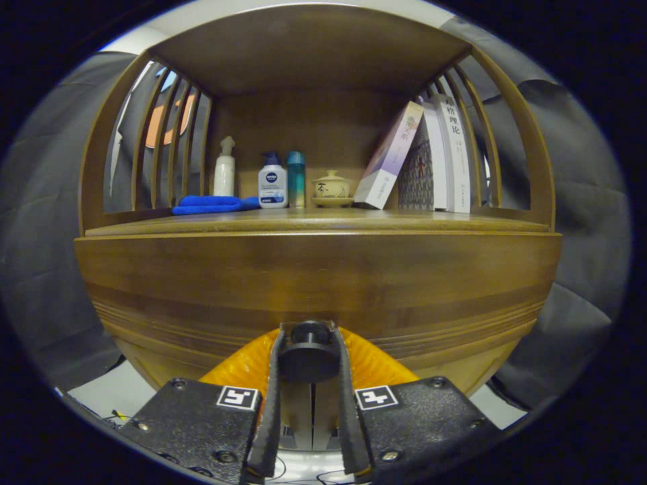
**From the camera, how far is pixel (369, 154) in mm? Tell me briefly.**
Estimated at 454 millimeters.

**What's the camera depth reading for pixel (342, 207) in mm? Tell me briefly.**
It's roughly 404 millimeters from the lens.

**what is distance of pixel (393, 116) to the camera
Report lengths in mm. Tell me briefly.**
Depth: 434 millimeters.

**From the camera, how far is pixel (335, 308) in mm? Tell me briefly.**
The camera is 137 millimeters from pixel (335, 308).

**Range to pixel (329, 223) in mm? Tell me briefly.**
Pixel (329, 223) sits about 131 millimeters away.

**What's the camera depth reading for pixel (162, 238) in mm? Tell me briefly.**
Somewhere near 126 millimeters.

**How much is the distance from pixel (162, 238) to pixel (342, 207) in mm? Tell me briefly.**
326 millimeters

**Pixel (349, 288) is how far from the camera in mm? Tell me briefly.**
About 134 millimeters from the camera.

